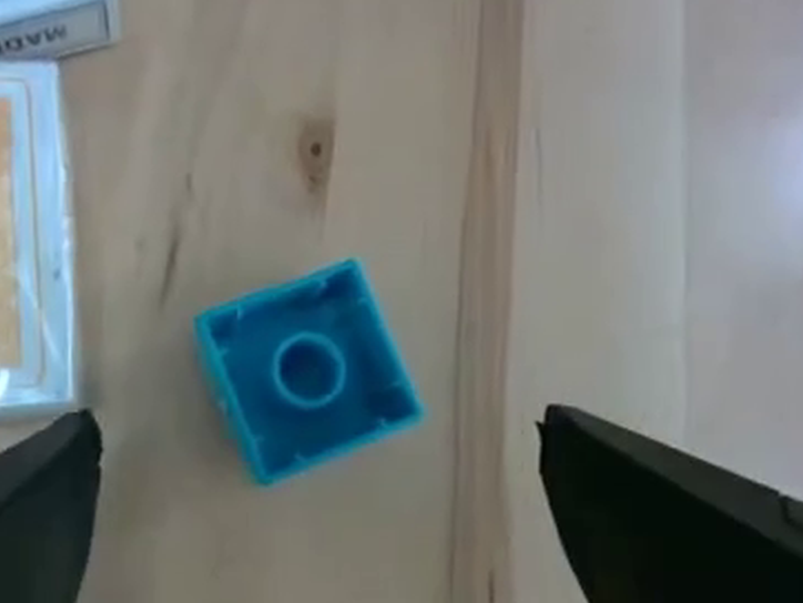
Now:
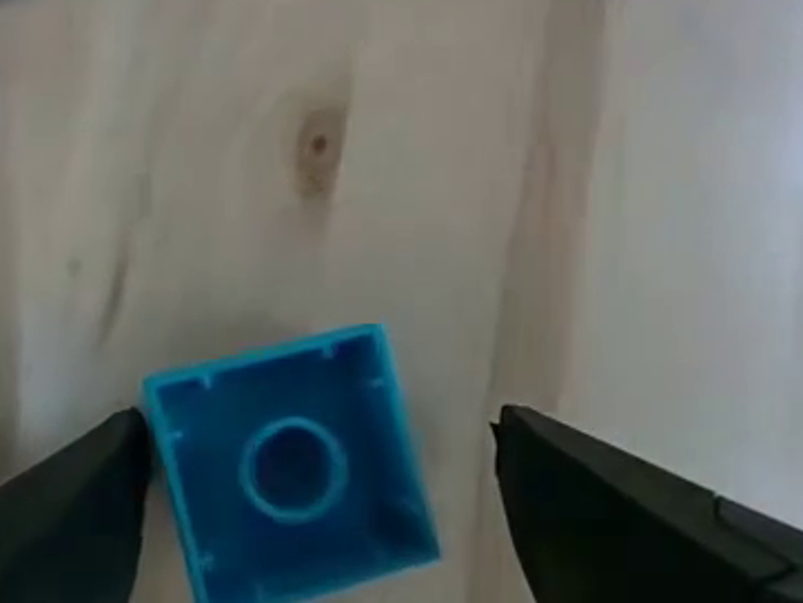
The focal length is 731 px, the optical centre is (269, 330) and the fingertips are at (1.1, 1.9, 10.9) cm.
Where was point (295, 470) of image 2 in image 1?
[310, 371]
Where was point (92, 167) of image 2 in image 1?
[150, 170]
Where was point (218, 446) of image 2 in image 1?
[253, 358]
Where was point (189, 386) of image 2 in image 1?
[228, 318]
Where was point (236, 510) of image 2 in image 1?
[271, 403]
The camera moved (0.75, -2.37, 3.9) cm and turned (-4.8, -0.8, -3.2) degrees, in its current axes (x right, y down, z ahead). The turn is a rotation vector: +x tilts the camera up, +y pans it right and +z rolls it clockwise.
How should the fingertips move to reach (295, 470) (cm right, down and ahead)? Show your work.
In image 1: (310, 371)
Lens distortion: small
With the camera's turn undone = (310, 371) rotated by (4.8, 0.8, 3.2) degrees = (320, 312)
Parallax in y = 312 − 470 = -158 px
Pixels from centre = 312 − 330 = -18 px
Depth = (focal length × move down − pixels from centre × move ahead) ÷ parallax = (731 × (-2.37) − (-18) × 3.9) ÷ (-158) = (-1732.47 − (-70.2)) ÷ (-158) = -1662.27 ÷ (-158) = 10.5 cm
Right of the camera = (x − centre x) × depth ÷ focal length = (295 − 269) × 10.5 ÷ 731 = 0.4 cm
Down from the camera = (y − centre y) × depth ÷ focal length = (470 − 330) × 10.5 ÷ 731 = 2.0 cm
From the fingertips = (right, down, depth) − fingertips = (0.4, 2.0, 10.5) − (1.1, 1.9, 10.9) = (-0.7, 0.1, -0.4) cm
Is that point where the fingertips would close? yes
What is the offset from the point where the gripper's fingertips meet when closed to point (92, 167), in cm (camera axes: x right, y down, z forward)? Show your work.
In image 1: (150, 170)
Lens distortion: small
With the camera's turn undone = (150, 170) rotated by (4.8, 0.8, 3.2) degrees = (169, 99)
Parallax in x = 169 − 92 = 77 px
Pixels from centre = 169 − 269 = -100 px
Depth = (focal length × move right − pixels from centre × move ahead) ÷ parallax = (731 × 0.75 − (-100) × 3.9) ÷ 77 = (548.25 − (-390)) ÷ 77 = 938.25 ÷ 77 = 12.2 cm
Right of the camera = (x − centre x) × depth ÷ focal length = (92 − 269) × 12.2 ÷ 731 = -3.0 cm
Down from the camera = (y − centre y) × depth ÷ focal length = (167 − 330) × 12.2 ÷ 731 = -2.7 cm
From the fingertips = (right, down, depth) − fingertips = (-3.0, -2.7, 12.2) − (1.1, 1.9, 10.9) = (-4.1, -4.6, 1.3) cm
Is that point where the fingertips would close? no
